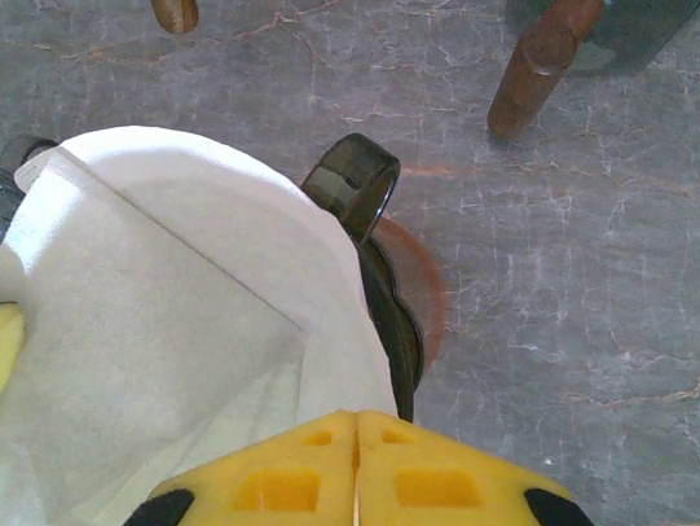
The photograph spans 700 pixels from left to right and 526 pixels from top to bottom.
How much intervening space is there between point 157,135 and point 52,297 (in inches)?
1.84

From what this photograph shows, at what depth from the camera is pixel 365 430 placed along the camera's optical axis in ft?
0.266

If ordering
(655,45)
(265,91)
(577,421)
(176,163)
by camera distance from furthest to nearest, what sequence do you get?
(265,91), (577,421), (655,45), (176,163)

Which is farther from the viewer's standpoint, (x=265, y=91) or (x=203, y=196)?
(x=265, y=91)

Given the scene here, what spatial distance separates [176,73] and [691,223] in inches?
11.48

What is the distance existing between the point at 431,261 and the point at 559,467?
11.9 cm

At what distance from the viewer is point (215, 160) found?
0.336 ft

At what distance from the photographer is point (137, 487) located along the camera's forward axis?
0.470ft

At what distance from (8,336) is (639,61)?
27.1cm

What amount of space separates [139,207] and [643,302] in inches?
8.96

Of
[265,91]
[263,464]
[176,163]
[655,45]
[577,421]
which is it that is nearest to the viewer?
[263,464]

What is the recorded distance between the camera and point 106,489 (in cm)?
14.1

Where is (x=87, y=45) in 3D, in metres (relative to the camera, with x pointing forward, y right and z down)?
(0.319, -0.169, -0.139)

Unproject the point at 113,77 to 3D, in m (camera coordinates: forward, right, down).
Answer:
(0.314, -0.149, -0.117)

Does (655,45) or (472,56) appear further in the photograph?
(472,56)

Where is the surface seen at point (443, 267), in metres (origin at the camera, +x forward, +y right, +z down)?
(0.264, 0.049, 0.002)

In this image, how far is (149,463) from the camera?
0.146m

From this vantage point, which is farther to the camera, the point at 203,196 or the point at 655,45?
the point at 655,45

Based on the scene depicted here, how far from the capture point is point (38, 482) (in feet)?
0.427

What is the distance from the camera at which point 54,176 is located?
110mm

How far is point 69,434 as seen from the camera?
0.133 meters

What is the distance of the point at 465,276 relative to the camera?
0.261m

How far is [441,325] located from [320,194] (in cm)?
16.1
